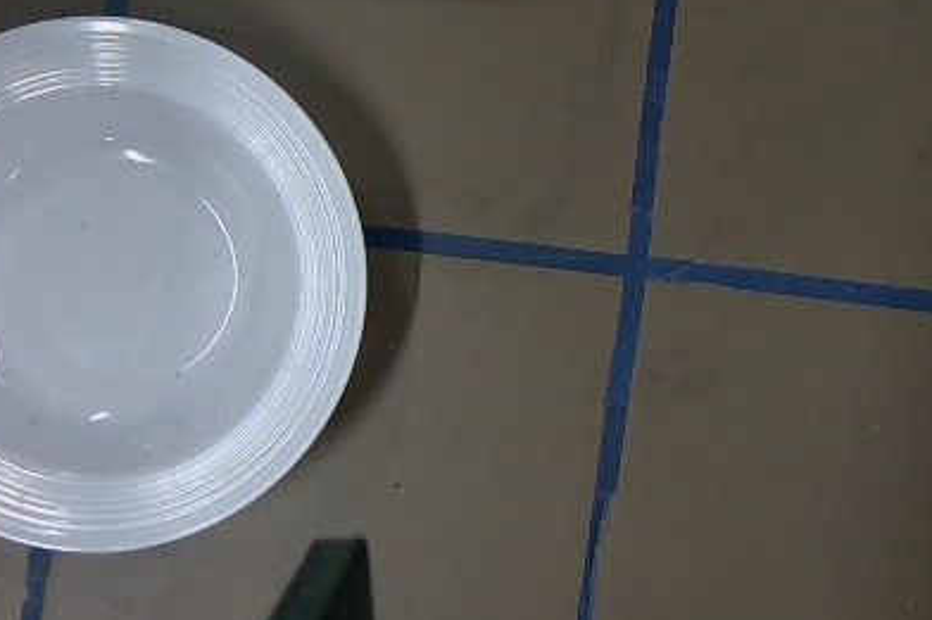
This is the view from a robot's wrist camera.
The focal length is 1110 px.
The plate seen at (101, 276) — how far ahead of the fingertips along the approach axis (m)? 0.324 m
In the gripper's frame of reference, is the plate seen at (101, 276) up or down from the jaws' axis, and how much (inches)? 1.2 in down
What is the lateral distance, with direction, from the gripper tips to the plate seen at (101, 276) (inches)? 9.5 in left
